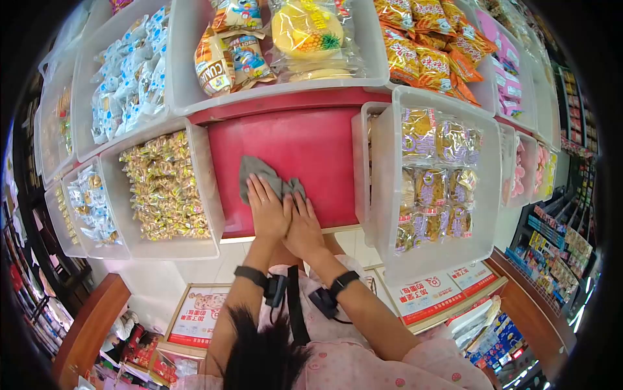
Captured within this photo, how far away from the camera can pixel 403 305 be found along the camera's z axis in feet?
3.415

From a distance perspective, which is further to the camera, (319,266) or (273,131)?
(273,131)

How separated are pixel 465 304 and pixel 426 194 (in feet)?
3.884

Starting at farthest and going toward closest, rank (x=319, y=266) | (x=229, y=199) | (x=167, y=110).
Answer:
(x=229, y=199) > (x=319, y=266) > (x=167, y=110)

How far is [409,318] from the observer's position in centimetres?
94.7

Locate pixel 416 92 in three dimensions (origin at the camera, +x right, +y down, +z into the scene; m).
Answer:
(0.163, -0.166, 0.220)

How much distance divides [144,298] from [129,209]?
6.564ft

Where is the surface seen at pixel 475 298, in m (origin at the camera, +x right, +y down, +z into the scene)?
(1.173, 0.618, 0.868)

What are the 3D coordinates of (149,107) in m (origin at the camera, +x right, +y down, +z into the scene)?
(-0.259, -0.167, 0.227)

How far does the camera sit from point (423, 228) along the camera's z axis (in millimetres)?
327

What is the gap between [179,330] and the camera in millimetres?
964

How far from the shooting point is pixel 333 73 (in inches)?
9.76

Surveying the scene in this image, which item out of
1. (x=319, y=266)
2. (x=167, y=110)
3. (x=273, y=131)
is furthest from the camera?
(x=273, y=131)

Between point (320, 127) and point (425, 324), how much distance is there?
45.60 inches

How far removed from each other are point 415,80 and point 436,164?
152 millimetres

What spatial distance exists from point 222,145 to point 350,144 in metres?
0.309

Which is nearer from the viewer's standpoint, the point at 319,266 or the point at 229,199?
the point at 319,266

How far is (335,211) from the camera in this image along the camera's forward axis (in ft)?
1.687

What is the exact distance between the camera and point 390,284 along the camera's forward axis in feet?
4.083

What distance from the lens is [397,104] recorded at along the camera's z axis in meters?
0.223

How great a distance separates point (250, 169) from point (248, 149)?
4.7 centimetres

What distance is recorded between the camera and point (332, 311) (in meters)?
0.357
